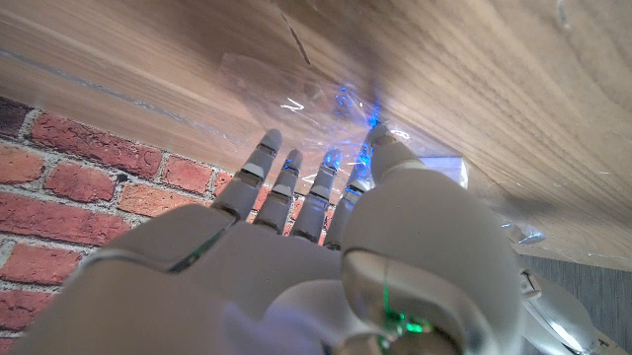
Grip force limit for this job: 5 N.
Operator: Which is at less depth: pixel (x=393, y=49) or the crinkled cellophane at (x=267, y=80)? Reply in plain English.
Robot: Pixel (x=393, y=49) is the nearer one.
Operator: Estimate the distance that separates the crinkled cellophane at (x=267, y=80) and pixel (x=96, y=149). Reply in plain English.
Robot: The distance is about 477mm.
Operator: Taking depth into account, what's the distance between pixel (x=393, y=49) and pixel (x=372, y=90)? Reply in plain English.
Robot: About 30mm, straight-line.
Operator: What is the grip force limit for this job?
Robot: The grip force limit is 5 N.
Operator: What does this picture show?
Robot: A grey robot hand reaches toward clear, shiny plastic on a wood-grain surface, with a red brick-patterned surface off to the left.
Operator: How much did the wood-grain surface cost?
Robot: I can't tell from a photo.
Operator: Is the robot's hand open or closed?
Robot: The hand is partly open, with its fingers extended and the thumb brought in toward them.
